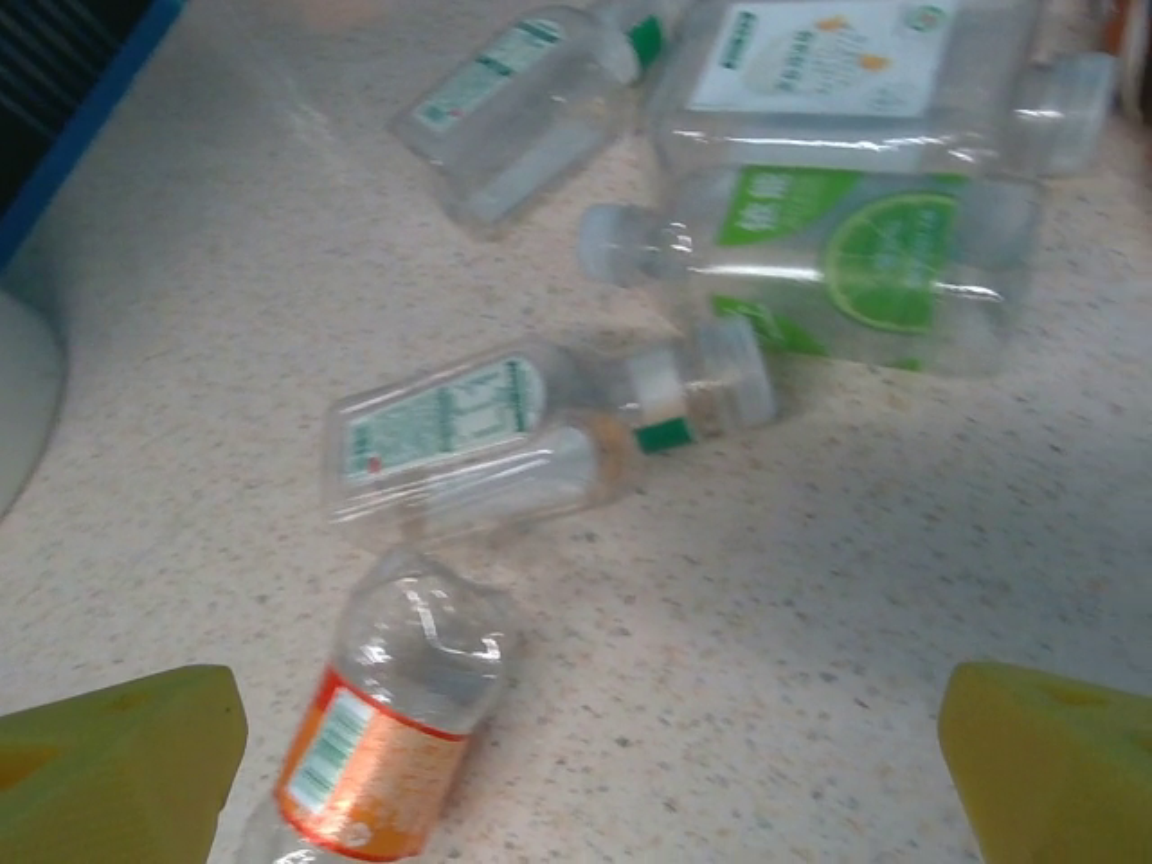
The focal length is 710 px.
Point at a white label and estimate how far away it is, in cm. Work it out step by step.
Pixel: (861, 58)
Edges: (710, 58), (942, 58)
Span in pixels = 942 - 710 = 232 px
Real span ≈ 8.6 cm
Distance = focal length · real span / span in pixels = 710 · 8.6 / 232 = 26.3 cm
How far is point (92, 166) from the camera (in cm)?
54.4
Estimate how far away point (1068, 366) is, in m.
0.239
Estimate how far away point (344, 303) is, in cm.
37.7
